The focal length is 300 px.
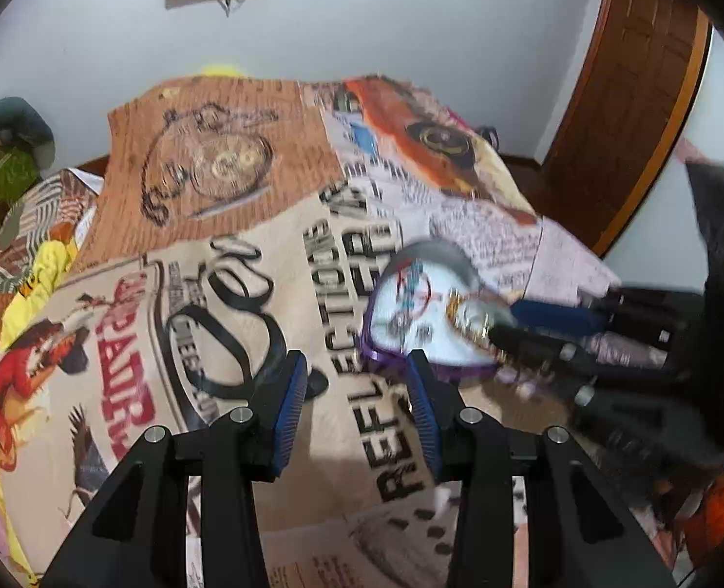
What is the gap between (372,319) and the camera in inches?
6.19

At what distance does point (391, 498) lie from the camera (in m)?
0.12

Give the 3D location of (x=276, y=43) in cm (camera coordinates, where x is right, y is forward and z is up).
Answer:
(-34.1, 85.1, 100.3)

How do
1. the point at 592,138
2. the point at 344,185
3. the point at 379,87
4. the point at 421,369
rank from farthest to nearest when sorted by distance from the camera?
the point at 592,138
the point at 379,87
the point at 344,185
the point at 421,369

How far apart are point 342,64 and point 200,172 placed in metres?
1.06

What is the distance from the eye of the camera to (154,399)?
13.8cm

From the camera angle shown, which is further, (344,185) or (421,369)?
(344,185)

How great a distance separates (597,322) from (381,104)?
623 mm

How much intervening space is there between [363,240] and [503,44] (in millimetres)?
1689

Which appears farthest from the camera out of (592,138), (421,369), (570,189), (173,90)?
(570,189)

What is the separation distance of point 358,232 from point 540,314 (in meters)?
0.14

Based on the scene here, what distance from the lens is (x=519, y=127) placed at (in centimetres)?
155.3

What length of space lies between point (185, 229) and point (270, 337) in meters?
0.26

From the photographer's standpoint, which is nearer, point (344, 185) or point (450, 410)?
point (450, 410)

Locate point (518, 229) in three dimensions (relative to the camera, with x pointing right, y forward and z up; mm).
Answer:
(163, 276, 65)

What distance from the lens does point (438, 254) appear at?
0.20 meters

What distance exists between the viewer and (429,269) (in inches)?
7.93

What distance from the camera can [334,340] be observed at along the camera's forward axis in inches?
6.98

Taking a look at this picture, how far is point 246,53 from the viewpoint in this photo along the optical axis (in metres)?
0.85

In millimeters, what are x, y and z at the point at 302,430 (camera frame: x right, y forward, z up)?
(-29, 137, -69)

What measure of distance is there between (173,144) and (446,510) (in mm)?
517

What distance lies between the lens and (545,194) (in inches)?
64.54

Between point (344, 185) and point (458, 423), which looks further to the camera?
point (344, 185)
